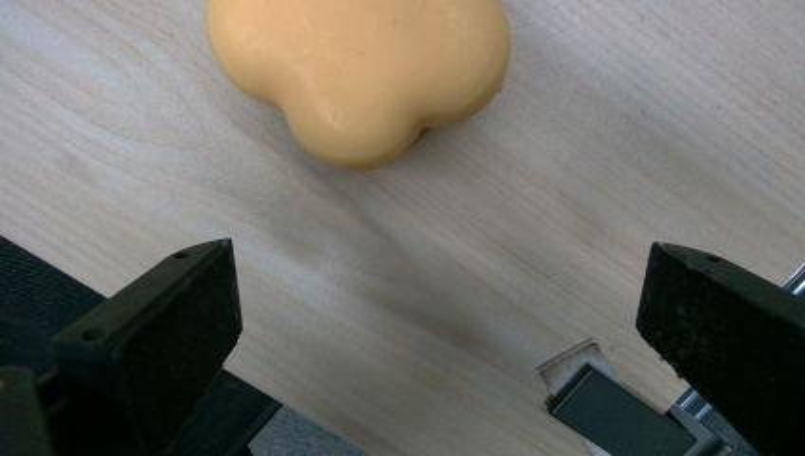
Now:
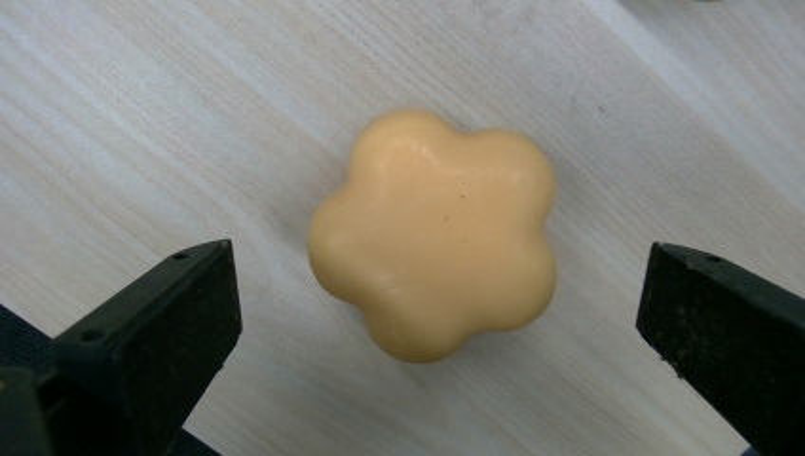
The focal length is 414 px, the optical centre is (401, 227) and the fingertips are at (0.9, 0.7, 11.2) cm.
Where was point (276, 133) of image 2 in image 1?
out of view
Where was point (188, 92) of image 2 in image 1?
out of view
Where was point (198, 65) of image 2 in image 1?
out of view
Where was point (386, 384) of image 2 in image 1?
[352, 244]
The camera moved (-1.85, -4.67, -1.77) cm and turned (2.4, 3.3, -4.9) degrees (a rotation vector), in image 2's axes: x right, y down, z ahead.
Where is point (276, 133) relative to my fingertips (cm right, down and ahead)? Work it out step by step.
In image 1: out of view, so can't triangulate
Depth by eye ≈ 12.9 cm
Right of the camera = (x - centre x) × depth / focal length = (276 - 401) × 12.9 / 414 = -3.9 cm
Down from the camera = (y - centre y) × depth / focal length = (133 - 227) × 12.9 / 414 = -2.9 cm
From the fingertips = (right, down, depth) - fingertips = (-3.9, -2.9, 12.9) - (0.9, 0.7, 11.2) = (-4.8, -3.6, 1.7) cm
Is that point where the fingertips would close? no
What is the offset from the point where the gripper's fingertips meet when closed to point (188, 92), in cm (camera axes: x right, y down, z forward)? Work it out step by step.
In image 1: out of view, so can't triangulate
Depth by eye ≈ 12.6 cm
Right of the camera = (x - centre x) × depth / focal length = (188 - 401) × 12.6 / 414 = -6.5 cm
Down from the camera = (y - centre y) × depth / focal length = (92 - 227) × 12.6 / 414 = -4.1 cm
From the fingertips = (right, down, depth) - fingertips = (-6.5, -4.1, 12.6) - (0.9, 0.7, 11.2) = (-7.4, -4.8, 1.4) cm
Is that point where the fingertips would close? no
